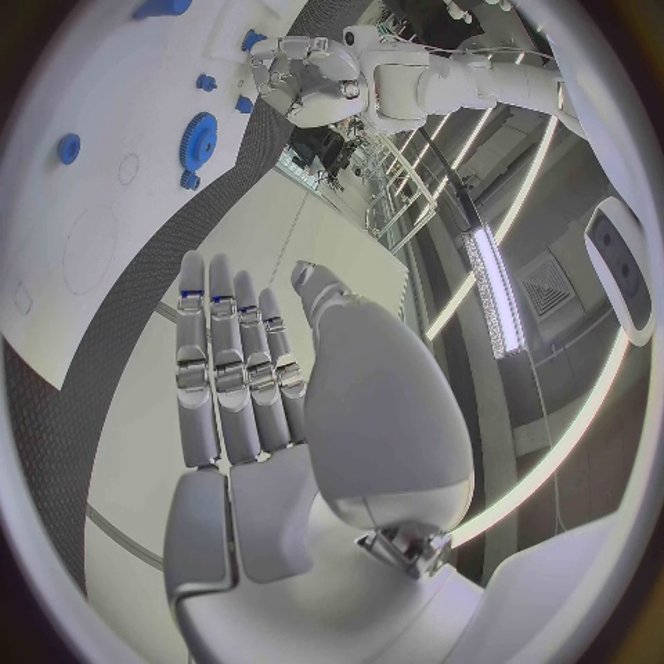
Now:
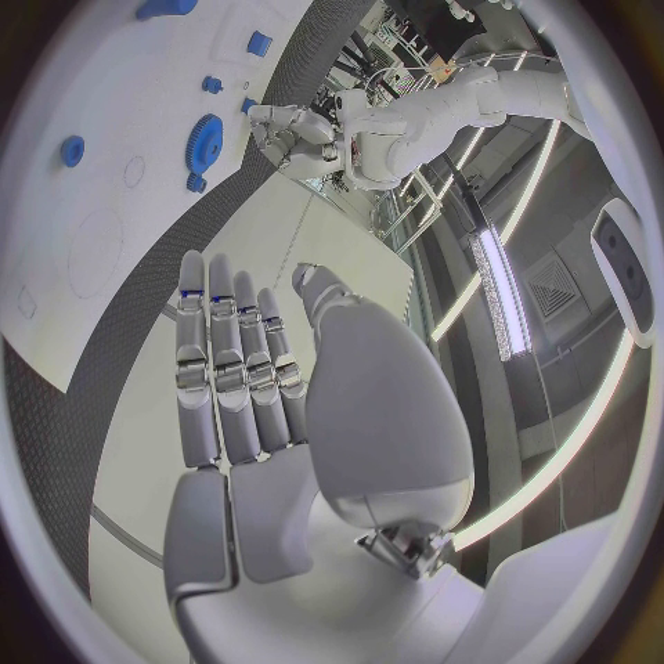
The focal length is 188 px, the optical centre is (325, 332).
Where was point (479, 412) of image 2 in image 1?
[473, 410]
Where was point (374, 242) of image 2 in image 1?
[369, 241]
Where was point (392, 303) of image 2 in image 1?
[388, 302]
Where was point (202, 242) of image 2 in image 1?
[196, 240]
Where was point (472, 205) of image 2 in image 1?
[466, 204]
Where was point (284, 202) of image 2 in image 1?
[279, 200]
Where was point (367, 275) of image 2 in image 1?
[361, 274]
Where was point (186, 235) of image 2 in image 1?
[179, 233]
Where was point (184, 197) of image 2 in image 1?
[178, 194]
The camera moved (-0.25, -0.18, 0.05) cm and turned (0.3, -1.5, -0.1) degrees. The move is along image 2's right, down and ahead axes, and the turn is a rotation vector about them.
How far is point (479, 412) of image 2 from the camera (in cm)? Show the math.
Match in image 1: (473, 410)
Lens distortion: too large to triangulate
Depth by eye ≈ 161.6 cm
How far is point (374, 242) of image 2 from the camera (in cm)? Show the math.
Match in image 1: (369, 241)
Lens distortion: too large to triangulate
Depth by eye ≈ 121.5 cm
